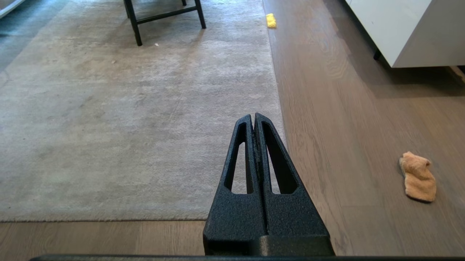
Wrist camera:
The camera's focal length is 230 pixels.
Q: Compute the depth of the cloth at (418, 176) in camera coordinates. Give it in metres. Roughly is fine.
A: Approximately 0.75 metres
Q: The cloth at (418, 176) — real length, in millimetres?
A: Approximately 155 millimetres
